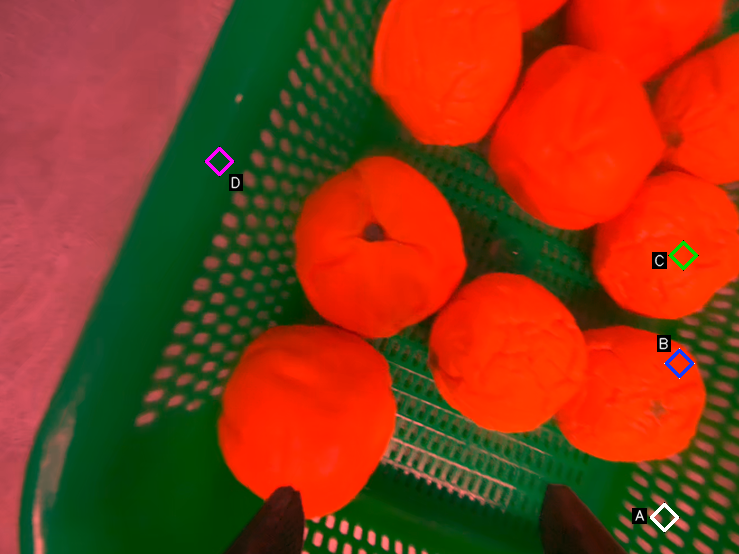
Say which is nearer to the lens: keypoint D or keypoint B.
keypoint D
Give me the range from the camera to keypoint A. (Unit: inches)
6.3 inches or so.
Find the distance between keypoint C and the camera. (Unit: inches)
About 5.8 inches from the camera.
